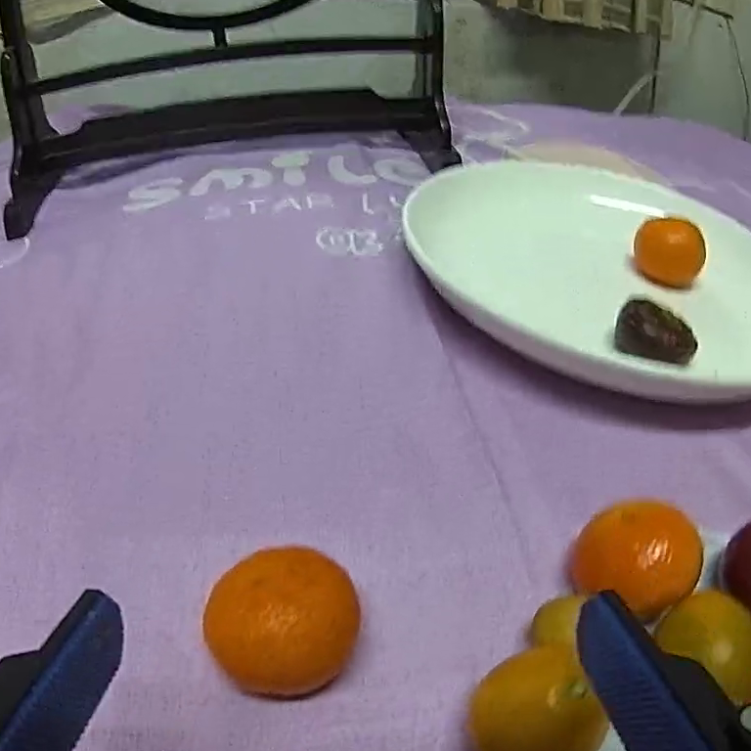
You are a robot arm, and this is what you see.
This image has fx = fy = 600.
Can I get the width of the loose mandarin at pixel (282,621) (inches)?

~1.7 inches

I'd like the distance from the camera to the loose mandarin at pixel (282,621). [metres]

~0.147 metres

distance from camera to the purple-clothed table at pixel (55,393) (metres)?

~0.251 metres

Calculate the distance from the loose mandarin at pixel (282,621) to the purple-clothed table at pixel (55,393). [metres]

~0.169 metres

